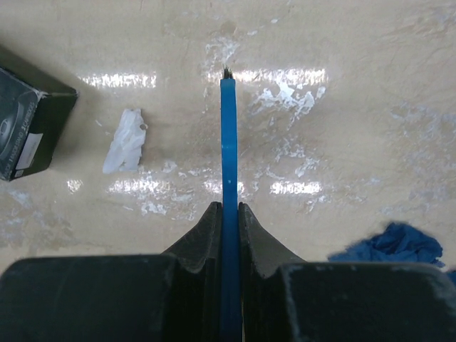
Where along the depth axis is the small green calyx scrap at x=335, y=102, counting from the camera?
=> Not found.
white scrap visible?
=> Yes.
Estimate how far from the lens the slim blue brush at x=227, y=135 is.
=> ~13.6 cm.
